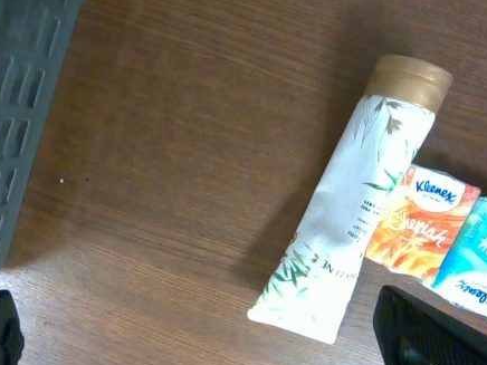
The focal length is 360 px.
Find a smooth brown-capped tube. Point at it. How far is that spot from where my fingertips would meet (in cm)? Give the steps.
Where the fingertips would meet: at (195, 308), depth ≈ 9.5 cm
Smooth brown-capped tube: at (407, 79), depth ≈ 23.1 cm
Ahead = object depth - fingertip depth = 23.1 - 9.5 = 13.6 cm
Right of the fingertips ≈ 13.5 cm
Down from the fingertips ≈ -9.8 cm
Total distance = √(ahead² + right² + down²) = √(13.6² + 13.5² + (-9.8)²) = 21.5 cm
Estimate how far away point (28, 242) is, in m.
0.313
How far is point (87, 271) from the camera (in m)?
0.309
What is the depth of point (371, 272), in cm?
28.6
